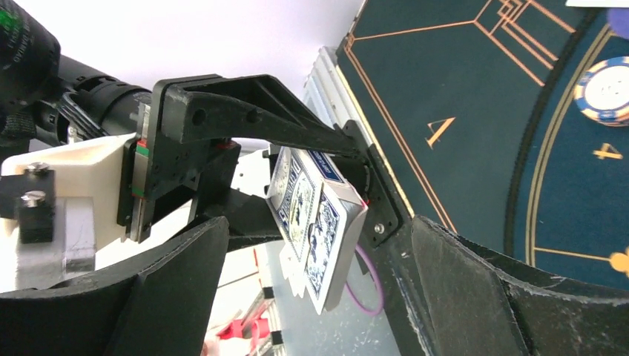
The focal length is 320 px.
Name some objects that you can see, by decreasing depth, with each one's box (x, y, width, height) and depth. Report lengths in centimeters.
red object: [250, 319, 20, 33], 85.9 cm
white blue poker chip: [574, 56, 55, 71], 21.3 cm

